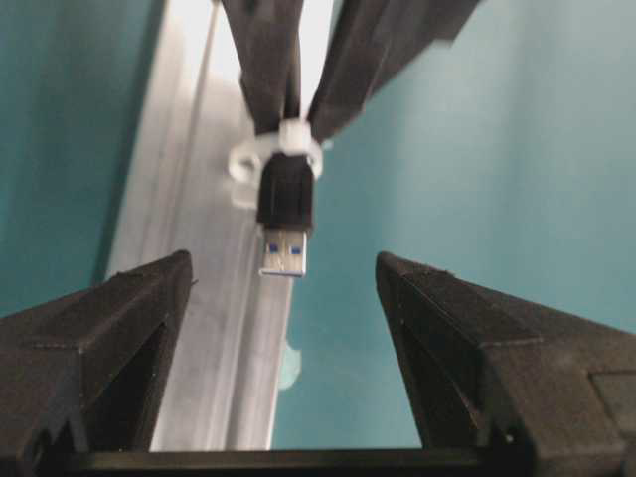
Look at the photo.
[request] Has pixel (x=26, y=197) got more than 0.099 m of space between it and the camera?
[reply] Yes.
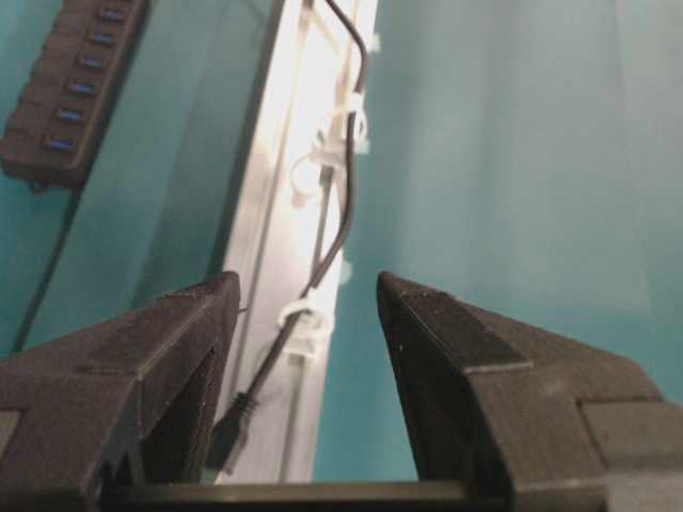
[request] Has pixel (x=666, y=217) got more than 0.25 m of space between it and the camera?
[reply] Yes.
